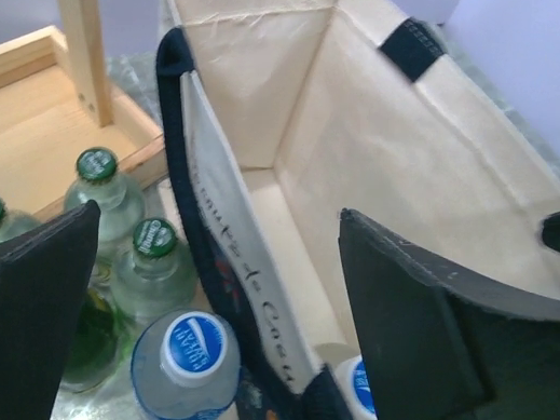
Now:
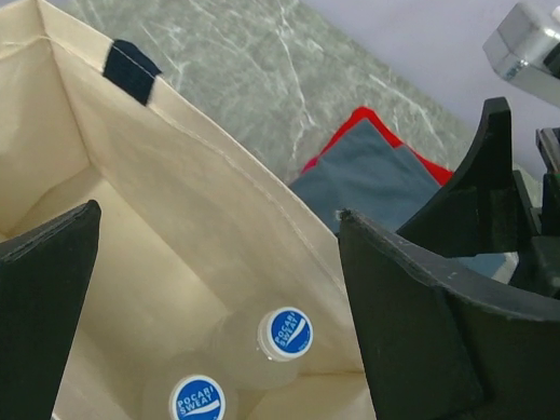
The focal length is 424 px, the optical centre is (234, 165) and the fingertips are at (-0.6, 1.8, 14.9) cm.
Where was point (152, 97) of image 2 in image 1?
[425, 76]
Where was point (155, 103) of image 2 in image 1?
[426, 82]
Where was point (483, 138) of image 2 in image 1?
out of view
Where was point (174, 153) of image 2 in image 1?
[407, 147]
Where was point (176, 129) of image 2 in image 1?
[436, 112]
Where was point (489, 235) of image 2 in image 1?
out of view
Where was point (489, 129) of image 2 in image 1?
out of view
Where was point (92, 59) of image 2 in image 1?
[373, 34]
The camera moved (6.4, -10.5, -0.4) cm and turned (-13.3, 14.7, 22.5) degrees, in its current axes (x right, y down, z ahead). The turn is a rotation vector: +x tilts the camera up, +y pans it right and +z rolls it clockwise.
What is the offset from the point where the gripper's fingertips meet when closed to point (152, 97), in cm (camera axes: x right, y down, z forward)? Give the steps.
Match in image 1: (425, 76)
Lens distortion: small
Without the rotation = (425, 76) rotated by (13.3, -14.7, -22.5) degrees = (251, -71)
Shift in y = -71 - 97 = -168 px
Pixels from centre = -71 - 165 = -236 px
Depth = (focal length · move down - pixels from centre · move ahead) / shift = (424 · (-10.5) - (-236) · (-0.4)) / (-168) = (-4452 - 94.4) / (-168) = -4546.4 / (-168) = 27.1 cm
Right of the camera = (x - centre x) · depth / focal length = (152 - 234) · 27.1 / 424 = -5.2 cm
Down from the camera = (y - centre y) · depth / focal length = (97 - 165) · 27.1 / 424 = -4.3 cm
From the fingertips = (right, down, depth) - fingertips = (-5.2, -4.3, 27.1) - (-0.6, 1.8, 14.9) = (-4.6, -6.1, 12.2) cm
Between the fingers? no
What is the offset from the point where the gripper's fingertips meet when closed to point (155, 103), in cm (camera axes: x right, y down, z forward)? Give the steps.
Match in image 1: (426, 82)
Lens distortion: small
Without the rotation = (426, 82) rotated by (13.3, -14.7, -22.5) degrees = (254, -65)
Shift in y = -65 - 103 = -168 px
Pixels from centre = -65 - 165 = -230 px
Depth = (focal length · move down - pixels from centre · move ahead) / shift = (424 · (-10.5) - (-230) · (-0.4)) / (-168) = (-4452 - 92) / (-168) = -4544 / (-168) = 27.0 cm
Right of the camera = (x - centre x) · depth / focal length = (155 - 234) · 27.0 / 424 = -5.0 cm
Down from the camera = (y - centre y) · depth / focal length = (103 - 165) · 27.0 / 424 = -3.9 cm
From the fingertips = (right, down, depth) - fingertips = (-5.0, -3.9, 27.0) - (-0.6, 1.8, 14.9) = (-4.4, -5.7, 12.1) cm
Between the fingers? no
